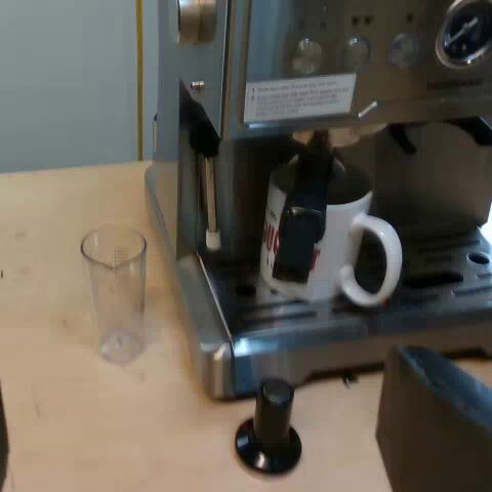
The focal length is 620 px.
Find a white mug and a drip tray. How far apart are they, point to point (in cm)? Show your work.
White mug: pixel (331, 277), depth ≈ 49.9 cm
Drip tray: pixel (294, 340), depth ≈ 48.4 cm
Gap across the image ≈ 5.9 cm
Depth gap = 49.9 - 48.4 = 1.5 cm
Distance = sqrt(gap across the image^2 + depth gap^2) = sqrt(5.9^2 + 1.5^2) = 6.1 cm
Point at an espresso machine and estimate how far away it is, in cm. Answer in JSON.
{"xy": [256, 72], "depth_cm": 35.9}
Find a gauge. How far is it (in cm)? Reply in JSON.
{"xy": [465, 33], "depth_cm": 37.6}
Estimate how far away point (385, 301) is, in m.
0.518
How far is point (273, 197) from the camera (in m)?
0.484
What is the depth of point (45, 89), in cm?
105.8
